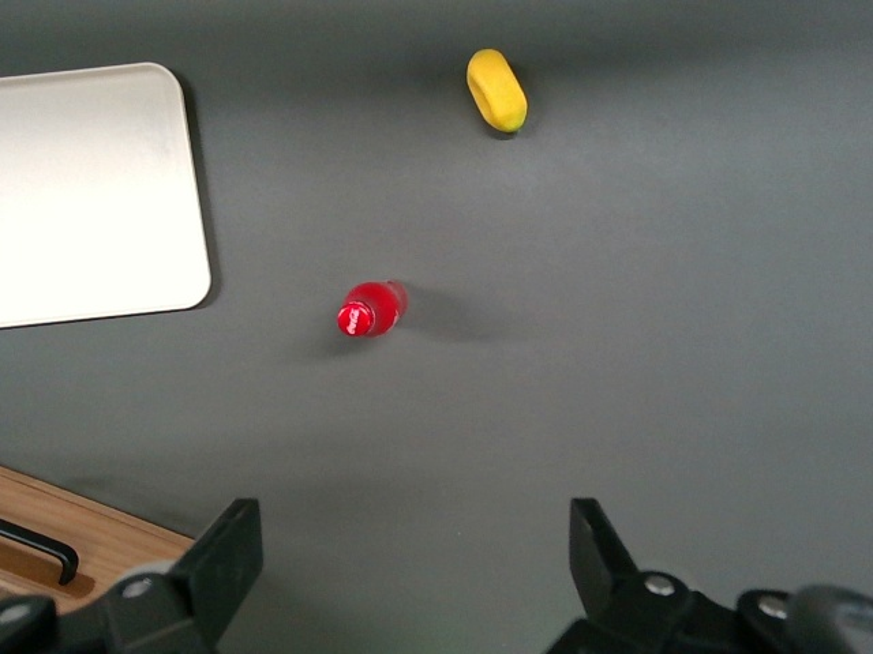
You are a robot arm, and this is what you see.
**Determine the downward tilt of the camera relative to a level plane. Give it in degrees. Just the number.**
83

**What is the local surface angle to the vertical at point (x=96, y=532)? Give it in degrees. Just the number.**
5

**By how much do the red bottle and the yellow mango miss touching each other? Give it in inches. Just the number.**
7.5

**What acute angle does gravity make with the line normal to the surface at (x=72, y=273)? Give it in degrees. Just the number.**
1

